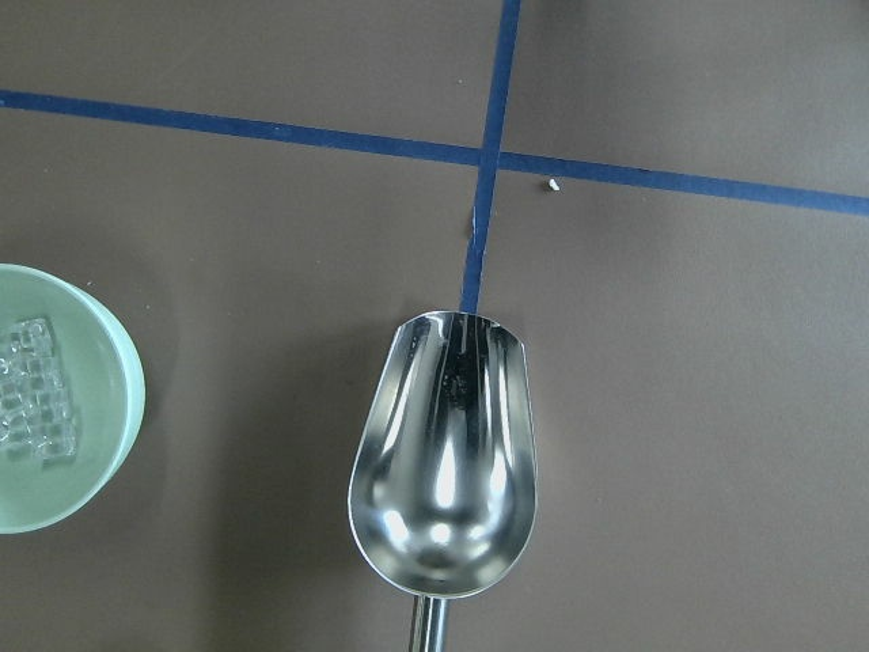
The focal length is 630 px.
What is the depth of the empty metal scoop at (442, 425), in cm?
33.6
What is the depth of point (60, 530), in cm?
37.2
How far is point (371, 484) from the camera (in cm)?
32.9
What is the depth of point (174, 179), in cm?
36.4
